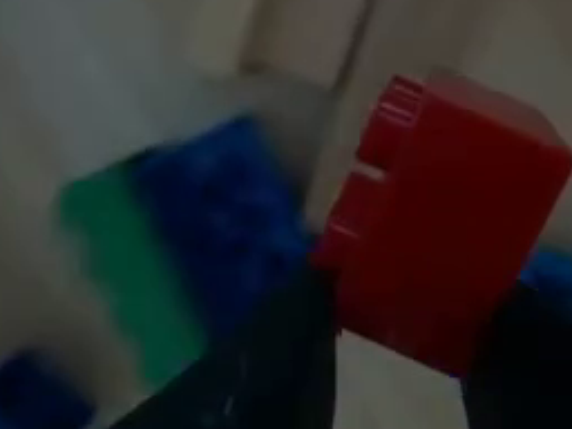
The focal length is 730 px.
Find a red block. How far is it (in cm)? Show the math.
Position in the image: (441, 213)
Edge pixels: (352, 174), (523, 260)
Apparent size = √((523 - 352)² + (260 - 174)²) = 191 px
True size ≈ 2.5 cm
Depth = focal length × true size / apparent size = 730 × 2.5 / 191 = 9.6 cm
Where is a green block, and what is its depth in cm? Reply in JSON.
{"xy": [103, 217], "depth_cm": 18.7}
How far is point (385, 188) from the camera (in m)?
0.093
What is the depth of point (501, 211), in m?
0.090
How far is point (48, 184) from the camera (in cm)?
22.1
